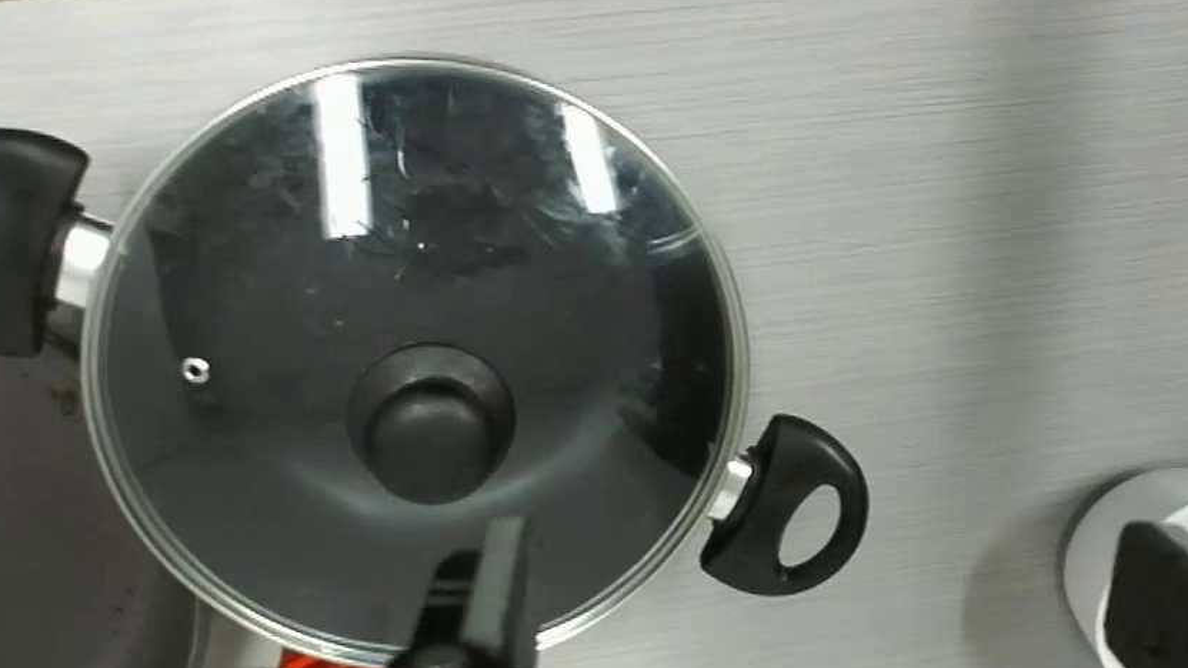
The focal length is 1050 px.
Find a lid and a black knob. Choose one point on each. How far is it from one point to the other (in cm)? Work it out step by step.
Lid: at (416, 334), depth ≈ 37.7 cm
Black knob: at (429, 398), depth ≈ 35.7 cm
Difference in the image plane ≈ 2.5 cm
Depth difference = 37.7 − 35.7 = 2.0 cm
Straight-line distance = √(difference in the image plane² + depth difference²) = √(2.5² + 2.0²) = 3.2 cm
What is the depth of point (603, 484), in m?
0.424
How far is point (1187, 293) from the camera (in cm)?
56.2
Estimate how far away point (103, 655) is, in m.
0.550
